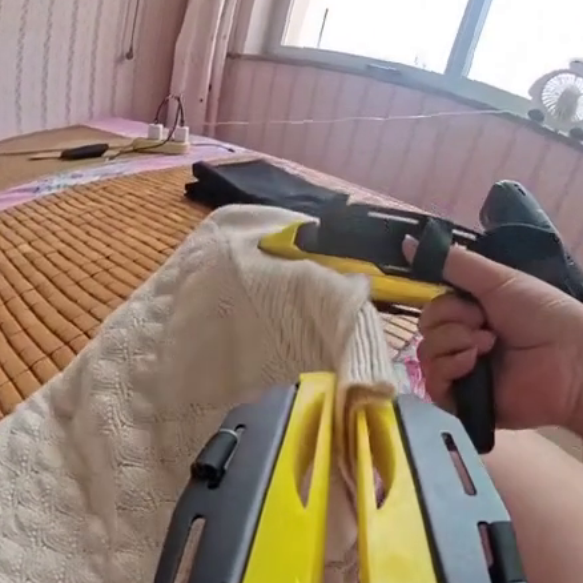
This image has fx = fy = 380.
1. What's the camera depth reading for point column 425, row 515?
about 6.5 cm
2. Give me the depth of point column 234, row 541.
about 6.3 cm
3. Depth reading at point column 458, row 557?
about 5.4 cm
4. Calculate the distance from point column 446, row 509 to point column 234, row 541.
about 4.5 cm
